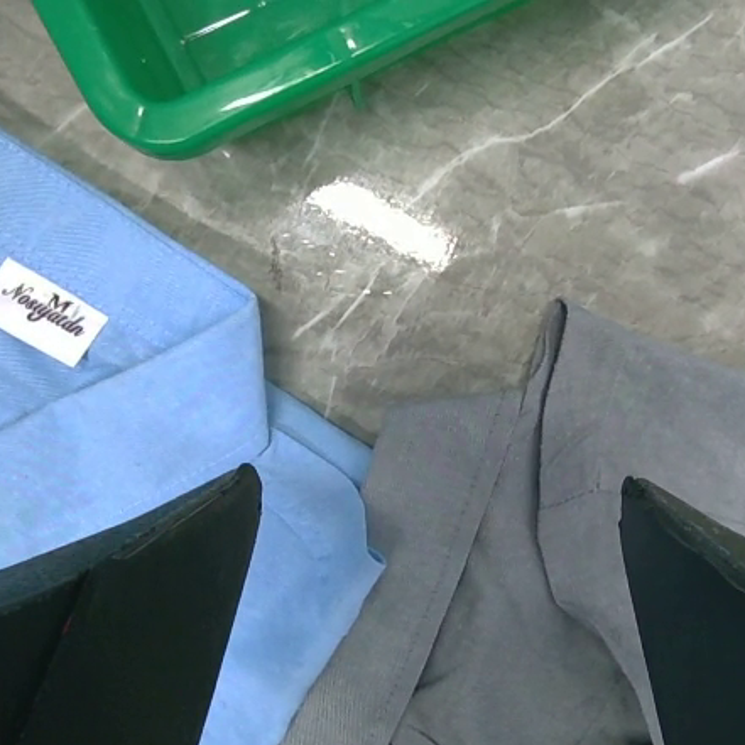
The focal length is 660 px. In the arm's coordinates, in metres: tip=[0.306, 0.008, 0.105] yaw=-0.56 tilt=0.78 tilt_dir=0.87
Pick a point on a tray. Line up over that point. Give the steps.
Tray: pixel (149, 58)
Going straight down, the gripper lands at: (415, 434)
Gap right in the picture ≈ -0.077 m
Gap up in the picture ≈ 0.112 m
Picture right, in the arm's axes = (cos(yaw), sin(yaw)) = (cos(-0.56), sin(-0.56)) = (0.847, -0.531)
Picture up, in the arm's axes = (-sin(yaw), cos(yaw)) = (0.531, 0.847)
Move = gap right × picture right + gap up × picture up = -0.077 × (0.847, -0.531) + 0.112 × (0.531, 0.847) = (-0.006, 0.136) m
New position = tip + move = (0.306, 0.008) + (-0.006, 0.136) = (0.300, 0.144) m
Length of the move = √((-0.006)² + 0.136²) = 0.136 m
Lined up before moving (within 0.02 m)? 0.136 ≥ 0.02, so no
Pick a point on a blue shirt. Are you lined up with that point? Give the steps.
Blue shirt: pixel (48, 451)
Going straight down, the gripper lands at: (415, 434)
Gap right in the picture ≈ -0.112 m
Gap up in the picture ≈ -0.002 m
Picture right, in the arm's axes = (cos(yaw), sin(yaw)) = (cos(-0.56), sin(-0.56)) = (0.847, -0.531)
Picture up, in the arm's axes = (-sin(yaw), cos(yaw)) = (0.531, 0.847)
Move = gap right × picture right + gap up × picture up = -0.112 × (0.847, -0.531) + (-0.002) × (0.531, 0.847) = (-0.096, 0.058) m
New position = tip + move = (0.306, 0.008) + (-0.096, 0.058) = (0.210, 0.066) m
Length of the move = √((-0.096)² + 0.058²) = 0.112 m
Lined up (within 0.02 m)? 0.112 ≥ 0.02, so no
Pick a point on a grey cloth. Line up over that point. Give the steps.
Grey cloth: pixel (487, 685)
Going straight down, the gripper lands at: (415, 434)
Gap right in the picture ≈ 0.030 m
Gap up in the picture ≈ -0.102 m
Picture right, in the arm's axes = (cos(yaw), sin(yaw)) = (cos(-0.56), sin(-0.56)) = (0.847, -0.531)
Picture up, in the arm's axes = (-sin(yaw), cos(yaw)) = (0.531, 0.847)
Move = gap right × picture right + gap up × picture up = 0.030 × (0.847, -0.531) + (-0.102) × (0.531, 0.847) = (-0.029, -0.102) m
New position = tip + move = (0.306, 0.008) + (-0.029, -0.102) = (0.277, -0.094) m
Length of the move = √((-0.029)² + (-0.102)²) = 0.106 m
Lined up before moving (within 0.02 m)? 0.106 ≥ 0.02, so no
